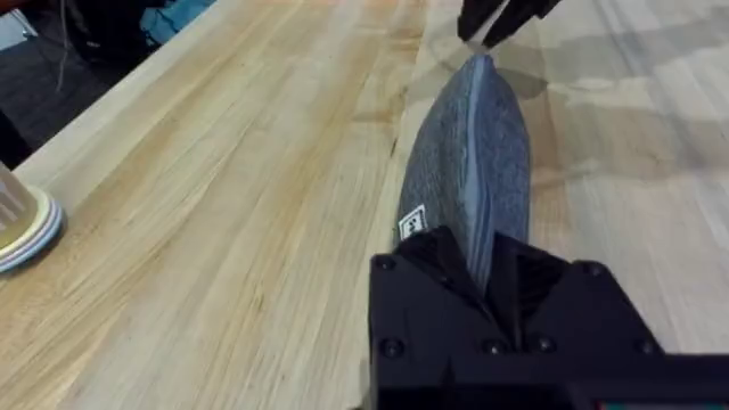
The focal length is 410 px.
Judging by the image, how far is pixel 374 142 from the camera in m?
0.363

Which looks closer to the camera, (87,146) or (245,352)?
(245,352)

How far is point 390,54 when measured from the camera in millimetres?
480

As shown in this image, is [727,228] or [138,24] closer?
[727,228]

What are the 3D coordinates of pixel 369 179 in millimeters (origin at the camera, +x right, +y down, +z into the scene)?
(7, -24, 330)

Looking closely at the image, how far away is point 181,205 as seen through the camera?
1.040 feet

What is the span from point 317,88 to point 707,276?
356 mm

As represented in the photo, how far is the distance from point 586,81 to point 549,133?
10.8 centimetres

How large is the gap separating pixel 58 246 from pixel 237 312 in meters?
0.149

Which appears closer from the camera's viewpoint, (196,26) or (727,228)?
(727,228)

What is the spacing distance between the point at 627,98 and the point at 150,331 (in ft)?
1.464

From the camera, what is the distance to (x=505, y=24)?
36.2 cm

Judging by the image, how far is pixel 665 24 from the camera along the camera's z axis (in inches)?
19.91

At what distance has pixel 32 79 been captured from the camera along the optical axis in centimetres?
218.0

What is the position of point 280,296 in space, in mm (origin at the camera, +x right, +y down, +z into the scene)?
(-50, 54, 258)

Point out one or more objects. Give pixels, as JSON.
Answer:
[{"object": "bag", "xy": [473, 171]}]

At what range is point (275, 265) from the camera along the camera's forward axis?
274 mm

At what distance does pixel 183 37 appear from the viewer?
0.535m
